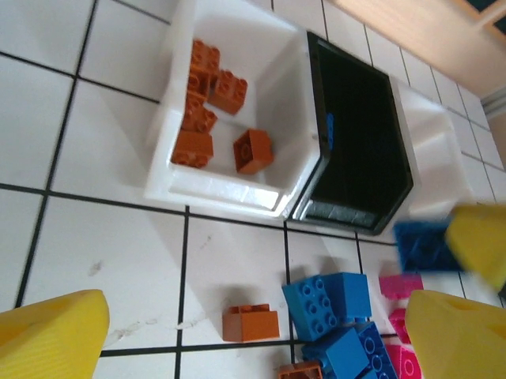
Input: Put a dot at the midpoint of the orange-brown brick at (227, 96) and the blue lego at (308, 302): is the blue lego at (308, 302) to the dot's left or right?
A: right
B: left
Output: A
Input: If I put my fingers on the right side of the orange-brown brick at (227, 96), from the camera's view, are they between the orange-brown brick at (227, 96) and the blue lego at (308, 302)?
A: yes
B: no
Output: A
